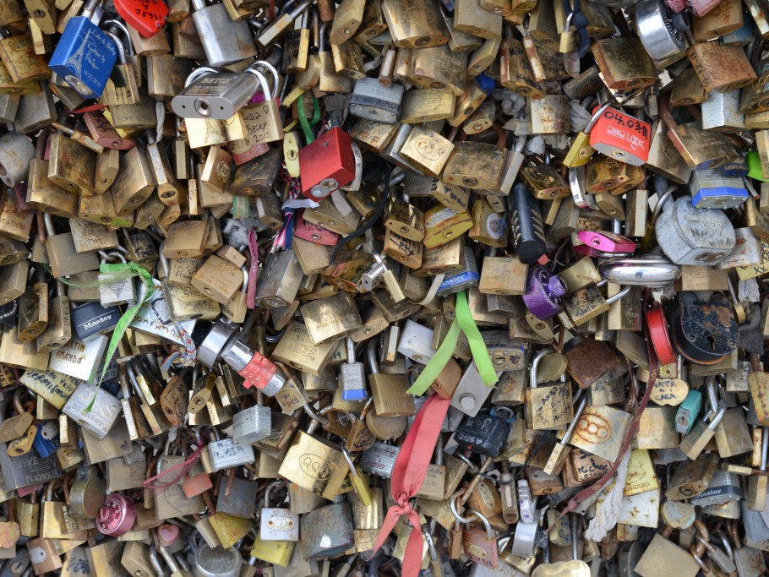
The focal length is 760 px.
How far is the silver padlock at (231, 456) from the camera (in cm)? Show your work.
Edge pixels: (209, 457), (253, 447)
Actual size ~ 13.2 cm
Apparent size = sqrt((253 - 209)**2 + (457 - 447)**2) = 45 px
Depth = focal length * actual size / apparent size = 760 * 13.2 / 45 = 222.9 cm
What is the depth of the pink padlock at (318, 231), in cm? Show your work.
Edge pixels: (295, 224), (335, 245)
Actual size ~ 12.2 cm
Apparent size = sqrt((335 - 295)**2 + (245 - 224)**2) = 45 px
Depth = focal length * actual size / apparent size = 760 * 12.2 / 45 = 206.0 cm
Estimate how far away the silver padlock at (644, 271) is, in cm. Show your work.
Edge pixels: (599, 271), (680, 271)
Actual size ~ 20.8 cm
Apparent size = 680 - 599 = 81 px
Depth = focal length * actual size / apparent size = 760 * 20.8 / 81 = 195.2 cm
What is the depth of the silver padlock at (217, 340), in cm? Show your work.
Edge pixels: (230, 320), (200, 363)
Actual size ~ 14.5 cm
Apparent size = sqrt((230 - 200)**2 + (363 - 320)**2) = 52 px
Depth = focal length * actual size / apparent size = 760 * 14.5 / 52 = 211.9 cm
